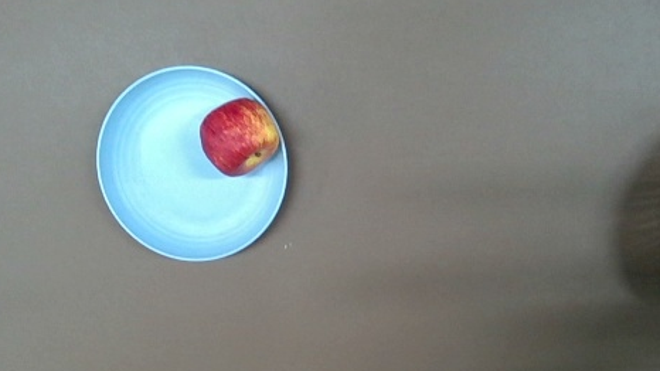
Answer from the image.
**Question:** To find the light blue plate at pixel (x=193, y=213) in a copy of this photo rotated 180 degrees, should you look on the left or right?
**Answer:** Right.

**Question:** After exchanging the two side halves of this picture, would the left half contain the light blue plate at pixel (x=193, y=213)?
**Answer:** No.

